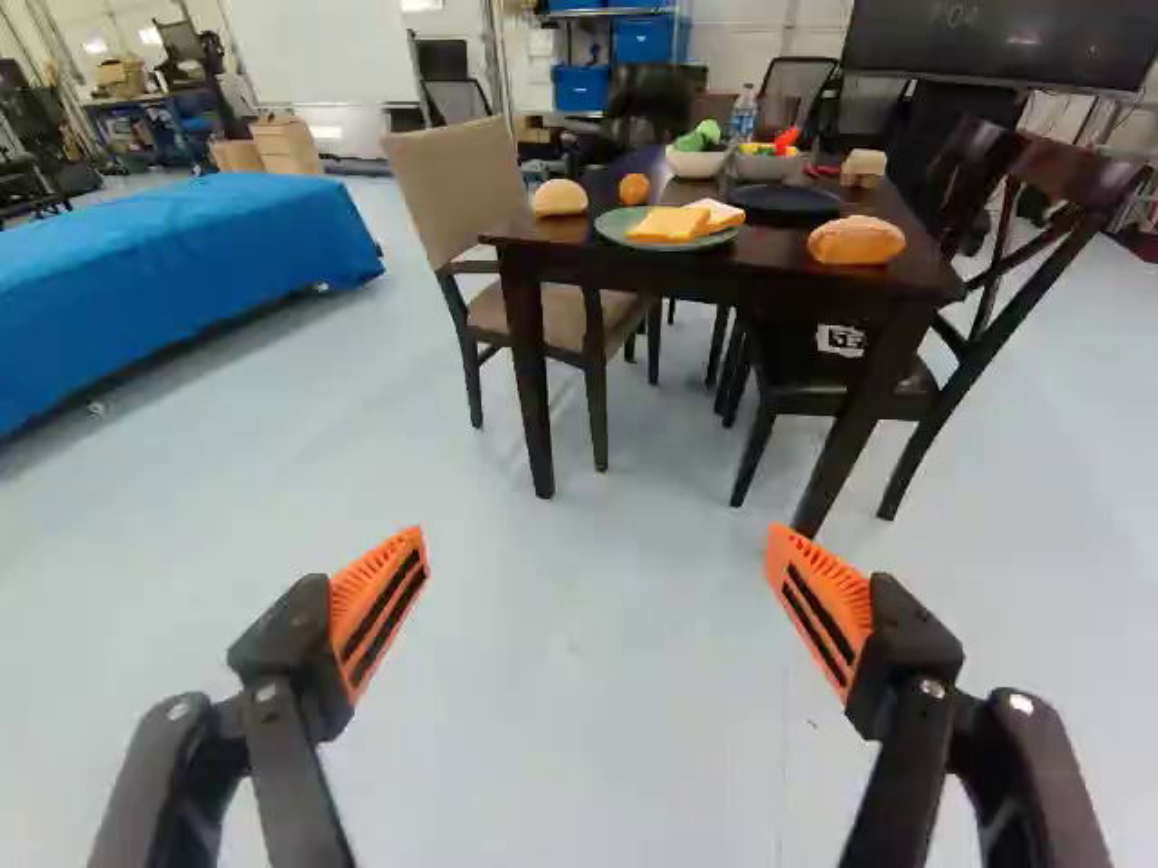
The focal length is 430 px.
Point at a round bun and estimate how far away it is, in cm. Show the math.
Position in the image: (560, 198)
Edge pixels: (531, 198), (587, 198)
Size in pixels = 587 - 531 = 56 px
Physical size: about 10.6 cm
Distance = focal length * physical size / size in pixels = 430 * 10.6 / 56 = 81.4 cm
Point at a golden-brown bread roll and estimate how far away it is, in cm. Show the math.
Position in the image: (856, 241)
Edge pixels: (807, 241), (905, 241)
Size in pixels = 905 - 807 = 98 px
Physical size: about 13.5 cm
Distance = focal length * physical size / size in pixels = 430 * 13.5 / 98 = 59.2 cm
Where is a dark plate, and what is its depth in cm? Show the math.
Position in the image: (784, 203)
Edge pixels: (728, 201), (839, 209)
Size in pixels = sqrt((839 - 728)^2 + (209 - 201)^2) = 111 px
Physical size: about 22.1 cm
Distance = focal length * physical size / size in pixels = 430 * 22.1 / 111 = 85.6 cm
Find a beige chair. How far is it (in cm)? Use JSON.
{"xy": [453, 190], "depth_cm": 105.7}
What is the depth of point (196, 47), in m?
3.847
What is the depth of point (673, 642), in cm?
92.1
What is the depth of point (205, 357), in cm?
181.4
